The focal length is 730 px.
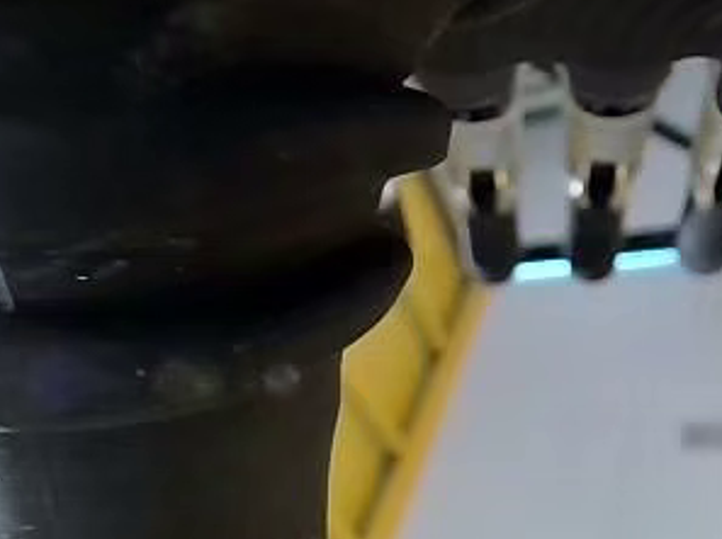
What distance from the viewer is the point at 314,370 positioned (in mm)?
65

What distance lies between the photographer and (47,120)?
5.1cm

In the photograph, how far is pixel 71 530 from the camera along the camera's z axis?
66 mm

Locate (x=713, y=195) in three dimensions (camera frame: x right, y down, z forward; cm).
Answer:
(8.3, -1.8, 16.6)

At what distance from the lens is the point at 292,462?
69mm

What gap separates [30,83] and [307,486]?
0.041m

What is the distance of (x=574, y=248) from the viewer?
0.614 ft

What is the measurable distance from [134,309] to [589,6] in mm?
68

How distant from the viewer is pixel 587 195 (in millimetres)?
173

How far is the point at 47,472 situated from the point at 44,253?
2.0 cm

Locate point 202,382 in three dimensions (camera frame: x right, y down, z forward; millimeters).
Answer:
(-12, 9, 58)

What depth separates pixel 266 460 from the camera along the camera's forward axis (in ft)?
0.219

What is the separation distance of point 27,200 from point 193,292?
12 millimetres

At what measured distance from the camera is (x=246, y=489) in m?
0.067

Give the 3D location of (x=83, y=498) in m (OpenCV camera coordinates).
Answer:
(-0.022, 0.019, 0.064)

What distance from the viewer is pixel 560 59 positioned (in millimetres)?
110
